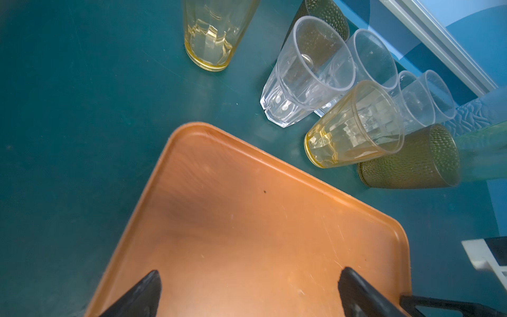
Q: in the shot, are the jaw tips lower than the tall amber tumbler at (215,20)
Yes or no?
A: Yes.
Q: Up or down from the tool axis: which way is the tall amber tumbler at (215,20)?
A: up
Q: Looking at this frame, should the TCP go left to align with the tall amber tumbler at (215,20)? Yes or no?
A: Yes.
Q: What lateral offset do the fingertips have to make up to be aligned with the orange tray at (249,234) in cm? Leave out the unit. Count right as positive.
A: 0.1
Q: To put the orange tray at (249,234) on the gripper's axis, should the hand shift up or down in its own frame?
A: down
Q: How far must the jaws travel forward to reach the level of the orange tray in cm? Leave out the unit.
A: 8.2
